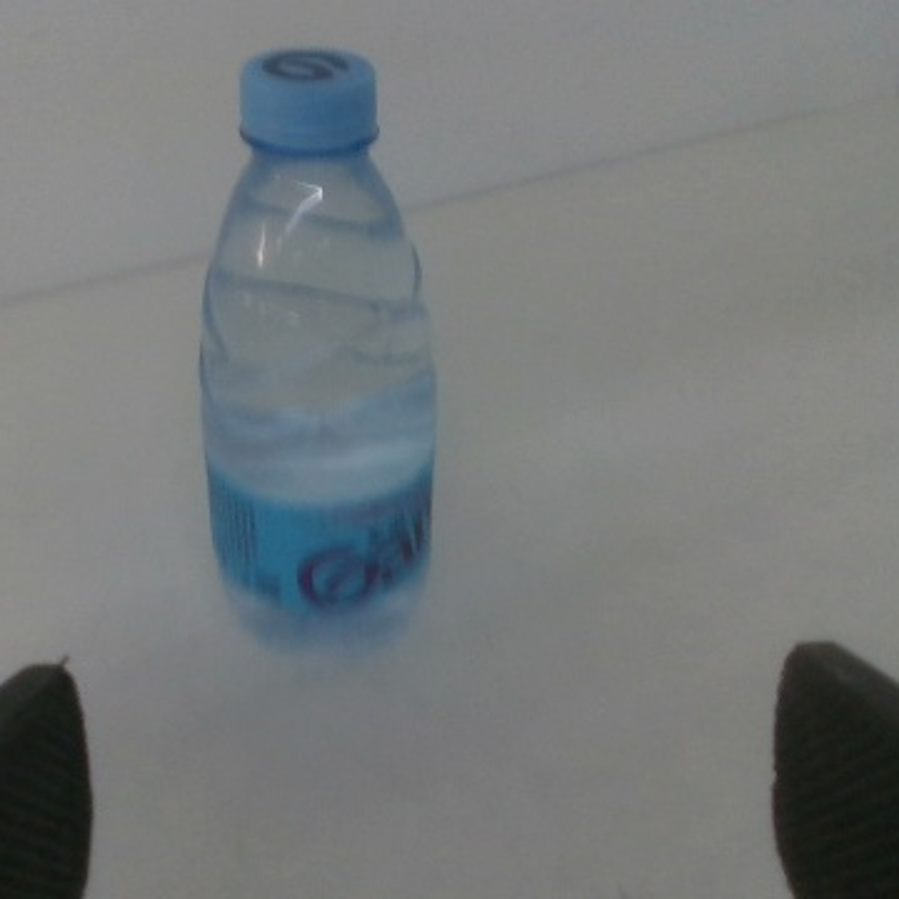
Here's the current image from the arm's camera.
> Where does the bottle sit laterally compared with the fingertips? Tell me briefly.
0.022 m to the left, approximately.
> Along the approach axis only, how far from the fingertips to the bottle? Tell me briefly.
0.168 m from the fingertips.
